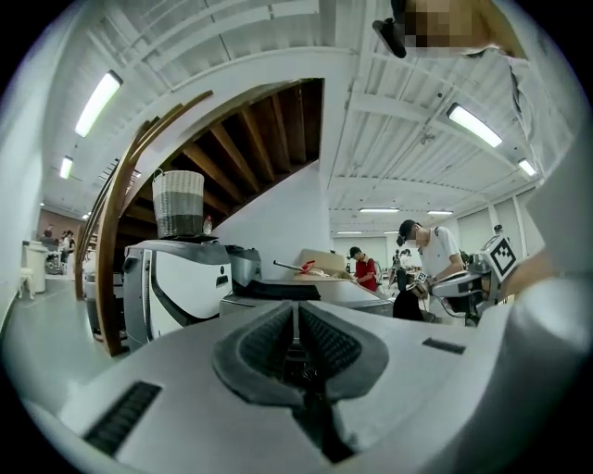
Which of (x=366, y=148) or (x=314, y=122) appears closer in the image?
(x=314, y=122)

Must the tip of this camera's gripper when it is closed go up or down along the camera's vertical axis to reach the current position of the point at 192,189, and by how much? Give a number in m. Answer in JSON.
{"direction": "up", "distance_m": 0.349}

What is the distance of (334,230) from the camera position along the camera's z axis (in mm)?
5068

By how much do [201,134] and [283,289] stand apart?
3.904 feet

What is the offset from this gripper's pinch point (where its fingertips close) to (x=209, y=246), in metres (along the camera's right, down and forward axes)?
(-0.516, 0.018, 0.641)

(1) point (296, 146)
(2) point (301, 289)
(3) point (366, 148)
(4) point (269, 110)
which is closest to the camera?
(2) point (301, 289)

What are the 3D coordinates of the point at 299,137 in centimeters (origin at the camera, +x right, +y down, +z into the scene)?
(4.7, -116.7, 148.0)

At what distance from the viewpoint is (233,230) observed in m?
1.942

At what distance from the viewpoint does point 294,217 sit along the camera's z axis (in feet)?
6.533

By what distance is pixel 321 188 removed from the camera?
2.110 meters

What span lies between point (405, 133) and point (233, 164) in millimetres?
2293

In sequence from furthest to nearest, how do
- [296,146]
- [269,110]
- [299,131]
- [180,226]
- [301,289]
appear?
[296,146] > [299,131] > [269,110] > [180,226] > [301,289]

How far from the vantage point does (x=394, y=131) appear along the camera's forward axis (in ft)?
4.706

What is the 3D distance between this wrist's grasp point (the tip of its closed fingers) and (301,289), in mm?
562

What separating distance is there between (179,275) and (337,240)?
5.197 metres

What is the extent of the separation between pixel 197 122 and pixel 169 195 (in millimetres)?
629

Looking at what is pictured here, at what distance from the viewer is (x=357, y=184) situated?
9.674ft

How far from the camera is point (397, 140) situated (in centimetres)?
156.9

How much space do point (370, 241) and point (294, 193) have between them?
4531 mm

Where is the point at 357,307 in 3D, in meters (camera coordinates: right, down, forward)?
(0.188, 0.226, 0.381)

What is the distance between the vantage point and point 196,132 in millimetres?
752

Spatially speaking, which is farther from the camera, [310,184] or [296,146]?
[310,184]

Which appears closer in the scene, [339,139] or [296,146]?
[339,139]

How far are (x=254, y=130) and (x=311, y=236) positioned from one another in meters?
1.459

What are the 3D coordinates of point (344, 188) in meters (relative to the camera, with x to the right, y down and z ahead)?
(1.155, -1.109, 3.157)

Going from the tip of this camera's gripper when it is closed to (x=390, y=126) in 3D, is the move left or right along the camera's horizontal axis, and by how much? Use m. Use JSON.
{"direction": "right", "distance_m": 1.243}

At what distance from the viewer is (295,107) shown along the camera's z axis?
3.537ft
